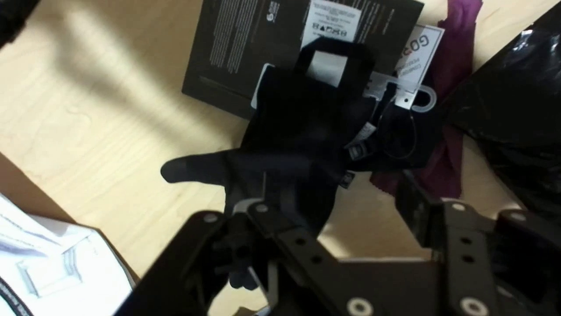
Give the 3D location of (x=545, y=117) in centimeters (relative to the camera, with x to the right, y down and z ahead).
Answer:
(20.6, -3.2, 25.2)

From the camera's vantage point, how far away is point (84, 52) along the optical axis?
10.77 inches

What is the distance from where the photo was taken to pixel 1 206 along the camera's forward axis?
0.28 m

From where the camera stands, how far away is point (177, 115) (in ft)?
0.95

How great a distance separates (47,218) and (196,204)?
0.14m

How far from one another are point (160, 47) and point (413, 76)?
20.4 centimetres

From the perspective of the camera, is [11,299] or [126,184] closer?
[126,184]

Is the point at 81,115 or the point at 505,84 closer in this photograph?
the point at 505,84

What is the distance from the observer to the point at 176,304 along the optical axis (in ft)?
0.26

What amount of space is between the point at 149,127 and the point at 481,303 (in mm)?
285

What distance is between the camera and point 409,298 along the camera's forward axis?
3.27 inches

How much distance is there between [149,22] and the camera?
0.864 feet

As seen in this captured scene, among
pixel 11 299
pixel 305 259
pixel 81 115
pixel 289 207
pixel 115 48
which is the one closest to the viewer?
pixel 305 259

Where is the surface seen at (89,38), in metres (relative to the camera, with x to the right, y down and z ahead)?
(-0.161, -0.101, 0.269)

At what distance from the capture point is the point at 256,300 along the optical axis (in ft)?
1.18

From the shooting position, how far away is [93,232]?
12.93 inches

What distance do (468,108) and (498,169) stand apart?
7.0 cm

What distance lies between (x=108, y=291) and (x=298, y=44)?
319 millimetres

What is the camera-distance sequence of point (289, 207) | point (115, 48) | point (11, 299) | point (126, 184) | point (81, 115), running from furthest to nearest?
point (11, 299) > point (126, 184) > point (81, 115) > point (115, 48) > point (289, 207)

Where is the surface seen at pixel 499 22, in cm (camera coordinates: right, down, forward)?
(17.1, -10.7, 25.3)

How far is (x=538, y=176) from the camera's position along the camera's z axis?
0.27 m

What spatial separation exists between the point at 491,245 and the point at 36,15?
346 millimetres

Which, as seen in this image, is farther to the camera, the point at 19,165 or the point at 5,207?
the point at 19,165
